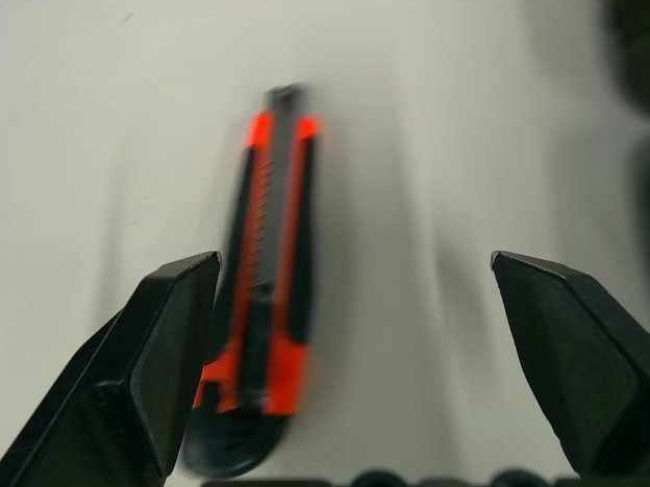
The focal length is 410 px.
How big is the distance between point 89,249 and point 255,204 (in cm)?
6.8

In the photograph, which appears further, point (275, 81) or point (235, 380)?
point (275, 81)

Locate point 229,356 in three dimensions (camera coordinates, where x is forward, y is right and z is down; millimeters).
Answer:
(135, -32, 38)

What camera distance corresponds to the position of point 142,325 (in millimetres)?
66

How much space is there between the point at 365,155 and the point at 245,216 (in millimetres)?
57

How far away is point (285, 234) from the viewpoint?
0.150 metres

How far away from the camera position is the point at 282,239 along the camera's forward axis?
149 millimetres

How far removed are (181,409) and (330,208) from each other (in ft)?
0.337

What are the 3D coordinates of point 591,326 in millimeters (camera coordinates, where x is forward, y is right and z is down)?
(67, 44, 14)

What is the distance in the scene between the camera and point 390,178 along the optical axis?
0.169 m

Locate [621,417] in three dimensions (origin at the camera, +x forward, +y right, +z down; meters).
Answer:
(0.061, 0.045, 0.027)

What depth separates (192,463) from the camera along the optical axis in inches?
4.95

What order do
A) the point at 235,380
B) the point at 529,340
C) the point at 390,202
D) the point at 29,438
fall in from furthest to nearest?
the point at 390,202 → the point at 235,380 → the point at 529,340 → the point at 29,438

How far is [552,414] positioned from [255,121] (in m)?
0.148

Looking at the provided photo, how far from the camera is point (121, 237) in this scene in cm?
16.0

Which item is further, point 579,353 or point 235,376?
point 235,376

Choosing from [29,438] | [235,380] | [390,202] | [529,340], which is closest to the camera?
[29,438]

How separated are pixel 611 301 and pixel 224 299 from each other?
11.3 cm

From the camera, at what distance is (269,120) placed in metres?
0.171

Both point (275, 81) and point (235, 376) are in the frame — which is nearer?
point (235, 376)

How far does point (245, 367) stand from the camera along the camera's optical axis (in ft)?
0.435

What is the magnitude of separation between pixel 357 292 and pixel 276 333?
3.4cm

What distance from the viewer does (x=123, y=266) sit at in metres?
0.156
